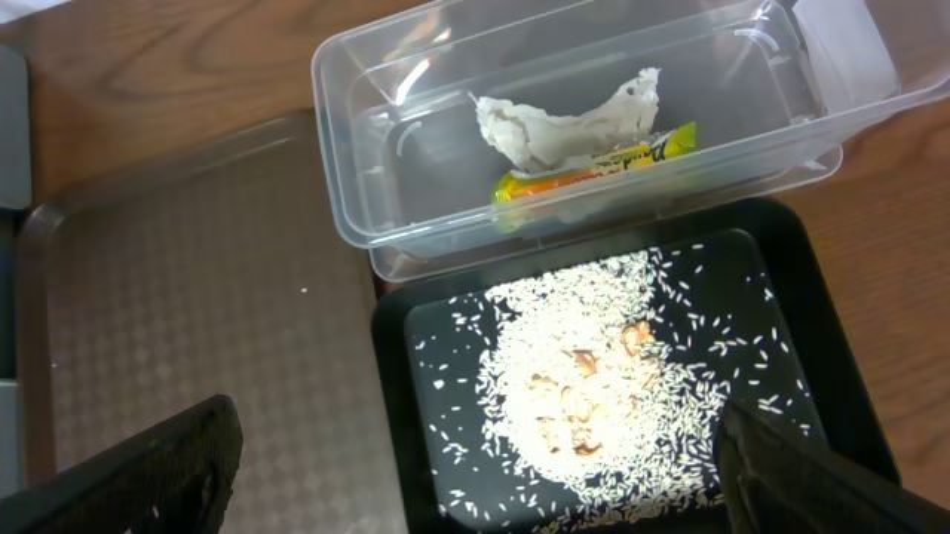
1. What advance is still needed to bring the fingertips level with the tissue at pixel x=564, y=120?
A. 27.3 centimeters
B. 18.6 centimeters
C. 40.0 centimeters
A
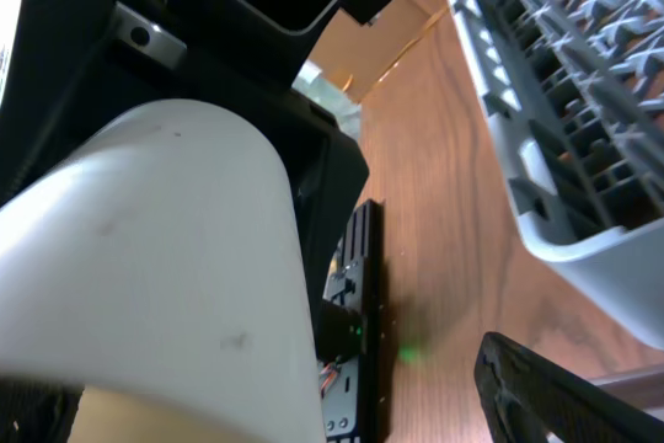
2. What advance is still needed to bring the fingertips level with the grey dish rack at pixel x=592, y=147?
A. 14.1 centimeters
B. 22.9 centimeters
B
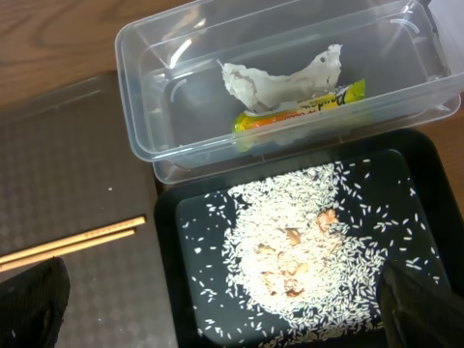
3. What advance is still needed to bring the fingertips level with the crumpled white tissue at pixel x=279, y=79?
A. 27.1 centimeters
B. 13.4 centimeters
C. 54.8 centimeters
A
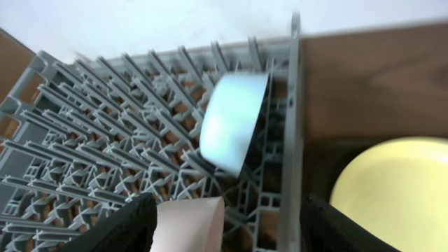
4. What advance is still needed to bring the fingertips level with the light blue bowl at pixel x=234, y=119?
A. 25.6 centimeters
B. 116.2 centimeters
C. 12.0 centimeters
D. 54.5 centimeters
C
